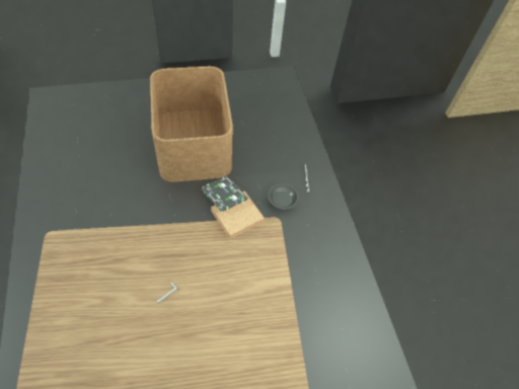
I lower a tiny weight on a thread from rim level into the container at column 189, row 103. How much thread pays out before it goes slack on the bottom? Approximately 14cm.
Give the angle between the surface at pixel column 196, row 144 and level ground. Approximately 88 degrees.
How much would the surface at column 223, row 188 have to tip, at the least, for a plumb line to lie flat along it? Approximately 74 degrees.
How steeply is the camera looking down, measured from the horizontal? Approximately 55 degrees.
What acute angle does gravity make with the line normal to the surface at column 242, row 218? Approximately 0 degrees.
